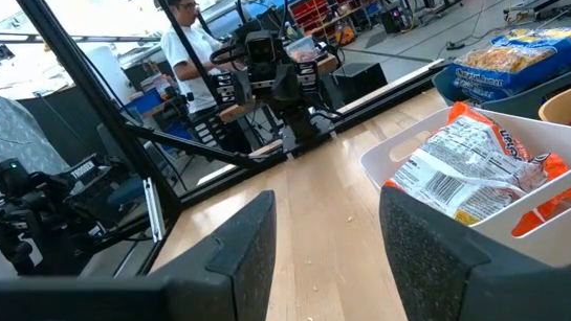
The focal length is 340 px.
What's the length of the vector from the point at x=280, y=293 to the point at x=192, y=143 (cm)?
47.7 cm
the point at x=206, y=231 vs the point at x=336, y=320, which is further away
the point at x=206, y=231
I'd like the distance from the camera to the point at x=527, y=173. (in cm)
25.9 cm
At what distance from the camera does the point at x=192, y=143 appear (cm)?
77.8 cm
